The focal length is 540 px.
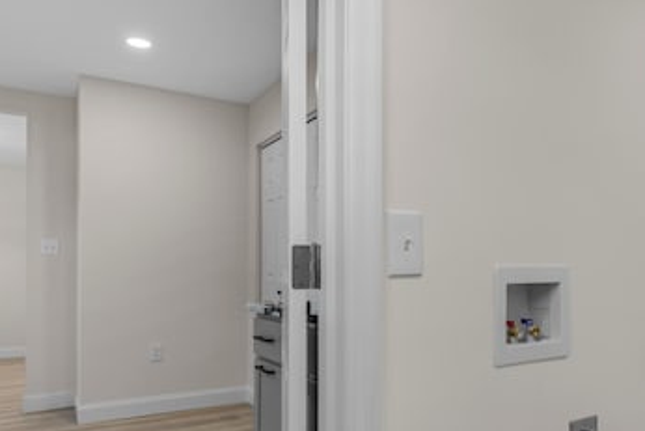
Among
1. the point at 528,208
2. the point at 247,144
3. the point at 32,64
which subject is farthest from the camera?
the point at 247,144

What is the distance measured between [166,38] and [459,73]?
2806 millimetres

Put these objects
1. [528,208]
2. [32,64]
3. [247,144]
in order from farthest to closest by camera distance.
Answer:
[247,144]
[32,64]
[528,208]

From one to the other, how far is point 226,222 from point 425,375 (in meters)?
3.85

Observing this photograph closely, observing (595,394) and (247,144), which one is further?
(247,144)

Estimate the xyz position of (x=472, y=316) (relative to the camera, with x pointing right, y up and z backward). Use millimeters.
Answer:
(345, -230, -1181)

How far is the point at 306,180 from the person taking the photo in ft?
3.81

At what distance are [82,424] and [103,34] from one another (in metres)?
2.72

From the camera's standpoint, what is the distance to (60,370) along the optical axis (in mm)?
4672

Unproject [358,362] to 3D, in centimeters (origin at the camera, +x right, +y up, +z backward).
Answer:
(8, -29, -104)

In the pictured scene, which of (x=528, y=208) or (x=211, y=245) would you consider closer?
(x=528, y=208)

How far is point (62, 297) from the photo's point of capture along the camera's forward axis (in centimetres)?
470

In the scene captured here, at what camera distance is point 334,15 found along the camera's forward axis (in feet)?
3.66

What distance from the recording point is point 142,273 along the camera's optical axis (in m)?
4.49

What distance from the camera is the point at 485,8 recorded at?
4.10 feet

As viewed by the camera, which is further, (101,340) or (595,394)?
(101,340)

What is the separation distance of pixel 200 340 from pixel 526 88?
12.9 feet

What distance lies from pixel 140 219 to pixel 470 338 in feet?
12.3

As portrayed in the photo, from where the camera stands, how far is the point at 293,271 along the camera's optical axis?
1.14 meters

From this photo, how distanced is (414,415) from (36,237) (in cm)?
437

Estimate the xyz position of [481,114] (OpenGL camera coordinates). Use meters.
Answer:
(0.38, 0.23, -1.23)

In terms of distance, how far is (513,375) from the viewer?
1233 millimetres

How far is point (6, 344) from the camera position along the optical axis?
7.67m
